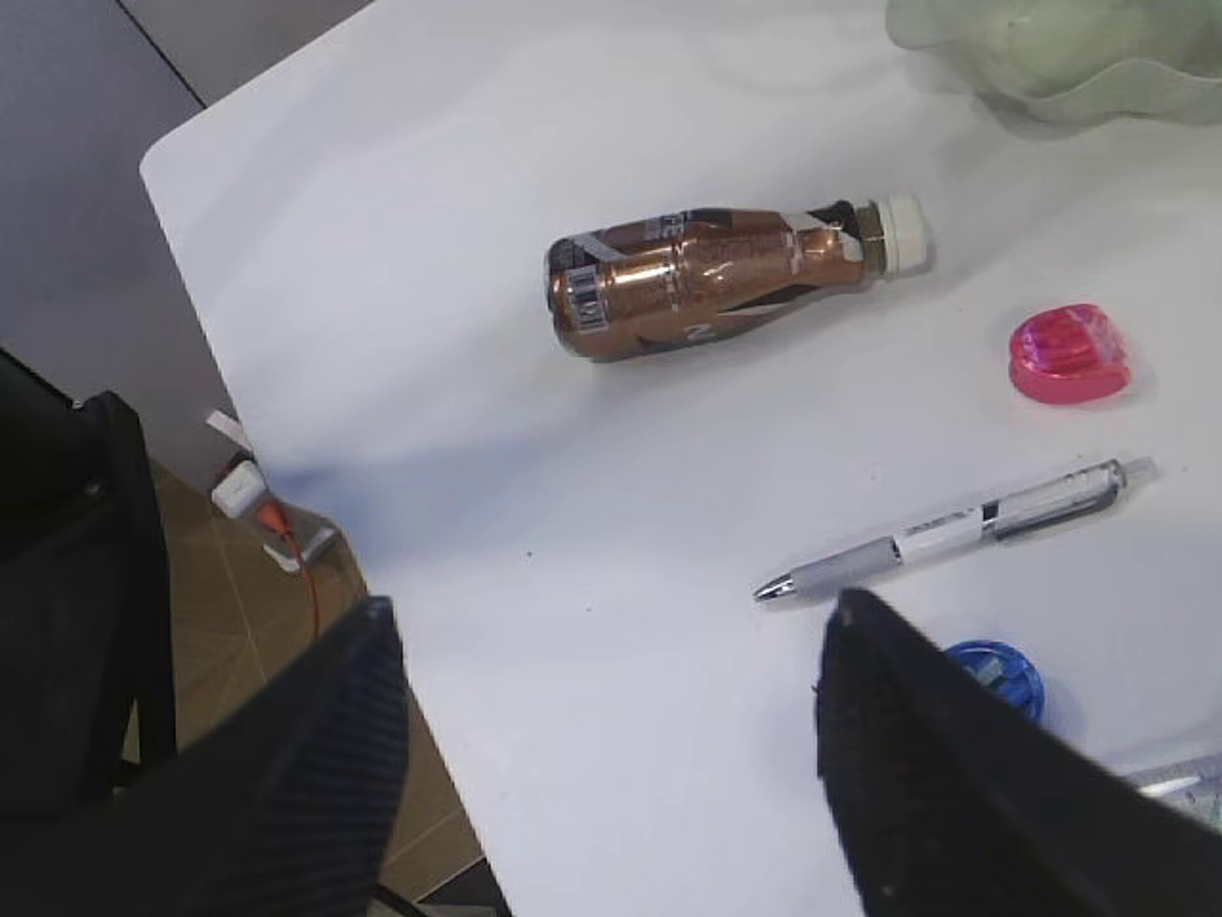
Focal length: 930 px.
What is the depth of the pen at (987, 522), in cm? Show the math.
True size ≈ 14.9 cm
Edge pixels: (754, 596), (1150, 471)
Apparent size = √((1150 - 754)² + (596 - 471)²) = 415 px
Depth = focal length · true size / apparent size = 930 · 14.9 / 415 = 33.4 cm
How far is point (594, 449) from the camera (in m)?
0.430
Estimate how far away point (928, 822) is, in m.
0.085
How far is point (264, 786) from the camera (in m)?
0.076
